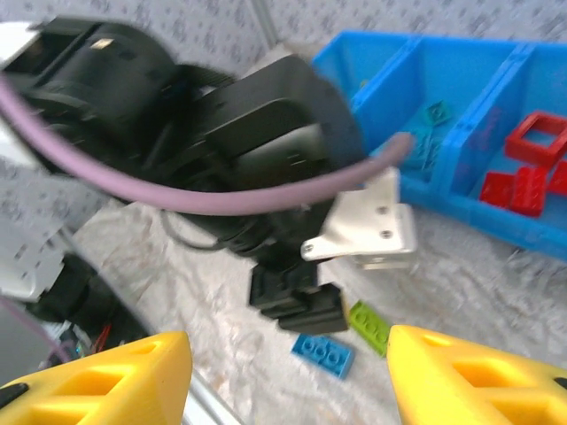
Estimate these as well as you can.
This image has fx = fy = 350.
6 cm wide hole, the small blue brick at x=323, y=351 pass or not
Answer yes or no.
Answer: Yes.
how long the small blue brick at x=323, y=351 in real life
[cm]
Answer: 6.7
